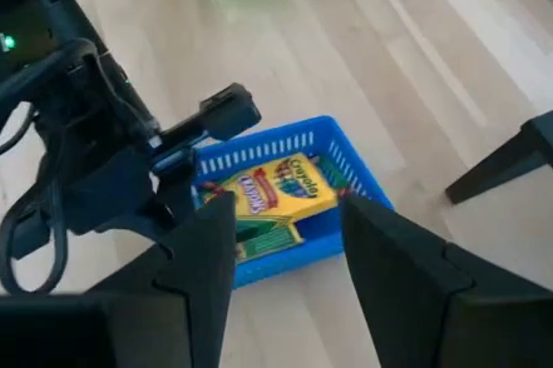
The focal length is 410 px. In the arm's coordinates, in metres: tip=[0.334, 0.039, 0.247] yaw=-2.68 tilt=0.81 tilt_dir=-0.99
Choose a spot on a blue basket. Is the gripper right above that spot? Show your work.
Blue basket: at (314, 137)
Going straight down, the gripper lands at: (304, 293)
Error right in the picture ≈ 0.015 m
Error up in the picture ≈ 0.124 m
Picture right, in the arm's axes = (cos(yaw), sin(yaw)) = (cos(-2.68), sin(-2.68)) = (-0.895, -0.445)
Picture up, in the arm's axes = (-sin(yaw), cos(yaw)) = (0.445, -0.895)
Move = error right × picture right + error up × picture up = 0.015 × (-0.895, -0.445) + 0.124 × (0.445, -0.895) = (0.042, -0.118) m
Target = tip + move = (0.334, 0.039) + (0.042, -0.118) = (0.376, -0.079) m
Distance to move = √(0.042² + (-0.118)²) = 0.125 m
Lined up (within 0.02 m)? 0.125 ≥ 0.02, so no
